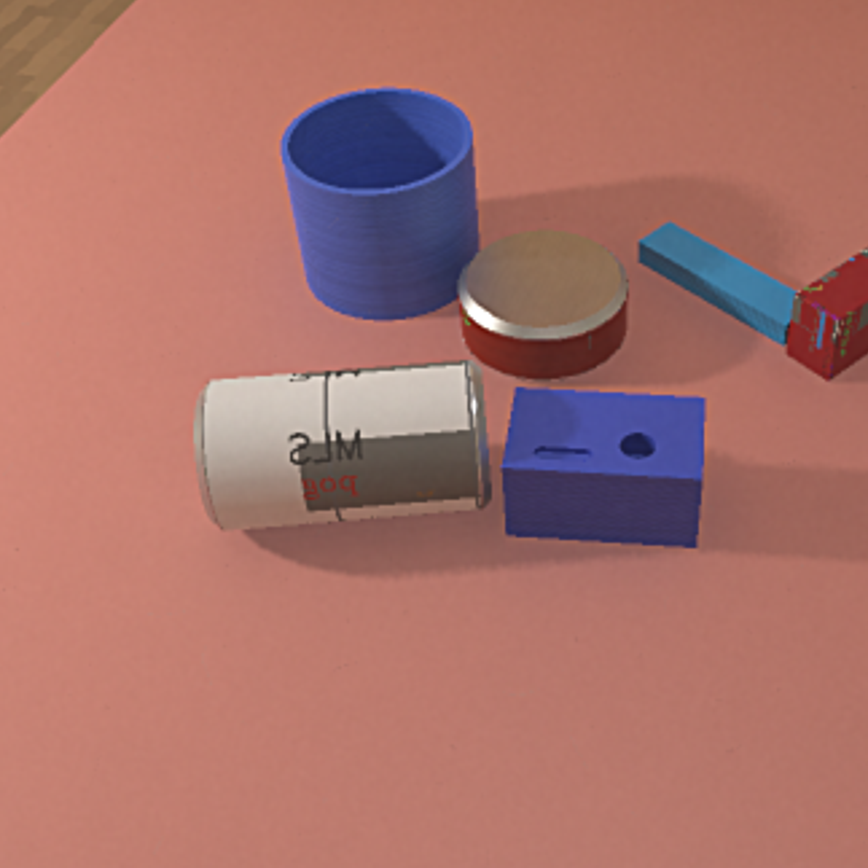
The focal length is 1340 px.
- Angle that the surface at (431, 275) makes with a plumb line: 1 degree
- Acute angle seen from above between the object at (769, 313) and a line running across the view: 49 degrees
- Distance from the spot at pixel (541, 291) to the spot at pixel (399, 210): 7.9 cm
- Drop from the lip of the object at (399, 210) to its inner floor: 7.2 cm
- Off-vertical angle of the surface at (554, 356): 0 degrees
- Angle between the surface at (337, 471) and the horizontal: 64 degrees
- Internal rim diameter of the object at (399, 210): 8.9 cm
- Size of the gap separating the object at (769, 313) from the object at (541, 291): 3.3 cm
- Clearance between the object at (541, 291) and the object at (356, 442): 3.9 cm
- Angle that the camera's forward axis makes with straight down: 45 degrees
